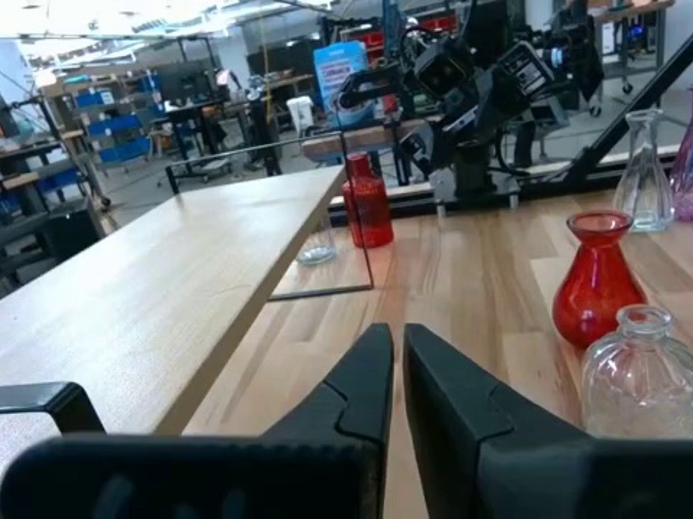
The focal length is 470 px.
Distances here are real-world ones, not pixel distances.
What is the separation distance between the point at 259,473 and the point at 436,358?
0.054 m

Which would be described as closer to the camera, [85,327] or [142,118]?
[85,327]

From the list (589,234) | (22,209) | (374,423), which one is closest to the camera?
(374,423)

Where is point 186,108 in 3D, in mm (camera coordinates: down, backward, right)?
(-1406, -4392, -1485)

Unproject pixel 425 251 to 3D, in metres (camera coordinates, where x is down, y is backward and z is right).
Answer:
(-0.010, -0.608, 0.103)

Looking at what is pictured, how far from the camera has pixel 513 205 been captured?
68.8 centimetres

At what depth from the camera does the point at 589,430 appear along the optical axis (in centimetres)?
28.5

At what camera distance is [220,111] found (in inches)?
175.57

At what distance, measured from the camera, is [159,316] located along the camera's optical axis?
231mm

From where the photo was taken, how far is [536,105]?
1.715 ft

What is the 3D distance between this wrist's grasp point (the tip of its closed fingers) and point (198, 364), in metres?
0.105

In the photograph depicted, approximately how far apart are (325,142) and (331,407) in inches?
20.62

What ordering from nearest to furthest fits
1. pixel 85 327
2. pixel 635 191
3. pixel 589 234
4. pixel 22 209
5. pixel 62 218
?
1. pixel 85 327
2. pixel 589 234
3. pixel 635 191
4. pixel 62 218
5. pixel 22 209

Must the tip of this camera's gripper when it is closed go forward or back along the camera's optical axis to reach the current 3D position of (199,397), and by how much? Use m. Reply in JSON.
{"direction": "forward", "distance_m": 0.070}

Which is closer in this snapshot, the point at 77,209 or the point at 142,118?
the point at 77,209

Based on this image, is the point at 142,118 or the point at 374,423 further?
the point at 142,118

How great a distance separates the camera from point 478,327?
1.379 feet

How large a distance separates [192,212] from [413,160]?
0.282 metres

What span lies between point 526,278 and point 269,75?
4299 millimetres

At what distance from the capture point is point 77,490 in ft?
0.116

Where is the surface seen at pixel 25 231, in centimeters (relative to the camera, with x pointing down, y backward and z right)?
(-18.7, -313.9, -213.7)

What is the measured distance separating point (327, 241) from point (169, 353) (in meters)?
0.497

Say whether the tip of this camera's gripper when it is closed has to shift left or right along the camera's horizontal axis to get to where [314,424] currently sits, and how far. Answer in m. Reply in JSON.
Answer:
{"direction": "left", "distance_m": 0.017}

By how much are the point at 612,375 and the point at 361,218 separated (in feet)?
1.381

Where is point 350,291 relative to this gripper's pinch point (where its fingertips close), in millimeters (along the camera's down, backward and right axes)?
(18, -437, -8)

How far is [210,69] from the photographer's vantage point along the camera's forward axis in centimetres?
433.0

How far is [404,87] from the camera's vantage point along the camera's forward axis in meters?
0.547
